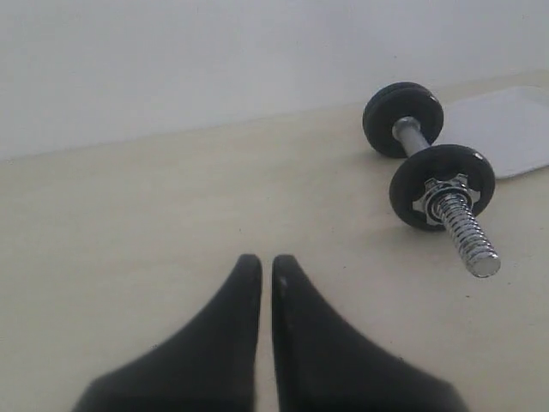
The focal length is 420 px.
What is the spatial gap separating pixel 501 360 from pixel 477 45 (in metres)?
0.585

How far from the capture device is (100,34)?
0.578 m

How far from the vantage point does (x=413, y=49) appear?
26.95 inches

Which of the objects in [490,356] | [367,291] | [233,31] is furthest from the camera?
[233,31]

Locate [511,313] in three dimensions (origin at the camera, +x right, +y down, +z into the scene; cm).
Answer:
(17.3, 9.2, 30.9)

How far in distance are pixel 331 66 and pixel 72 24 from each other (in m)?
0.373

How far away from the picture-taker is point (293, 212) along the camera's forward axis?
1.455 ft

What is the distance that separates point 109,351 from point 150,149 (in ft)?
1.182

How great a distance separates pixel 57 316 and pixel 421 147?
0.359 metres

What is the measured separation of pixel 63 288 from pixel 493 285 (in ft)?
1.196

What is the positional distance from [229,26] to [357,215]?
0.344 m

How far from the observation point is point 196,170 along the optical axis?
552 millimetres

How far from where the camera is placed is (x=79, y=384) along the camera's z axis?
0.296m

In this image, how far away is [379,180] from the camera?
0.478m

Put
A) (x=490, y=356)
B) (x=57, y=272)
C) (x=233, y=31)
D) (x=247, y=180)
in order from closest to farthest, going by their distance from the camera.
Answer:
(x=490, y=356), (x=57, y=272), (x=247, y=180), (x=233, y=31)

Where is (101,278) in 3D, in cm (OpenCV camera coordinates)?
(-15.6, 8.4, 38.9)

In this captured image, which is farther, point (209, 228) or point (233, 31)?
point (233, 31)

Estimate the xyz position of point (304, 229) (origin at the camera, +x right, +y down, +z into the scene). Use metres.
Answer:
(0.032, 0.042, 0.417)

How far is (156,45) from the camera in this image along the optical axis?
599 mm

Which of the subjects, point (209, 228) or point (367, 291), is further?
point (209, 228)

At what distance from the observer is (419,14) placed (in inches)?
25.87

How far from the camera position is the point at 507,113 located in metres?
0.609

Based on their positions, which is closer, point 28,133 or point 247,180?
point 247,180
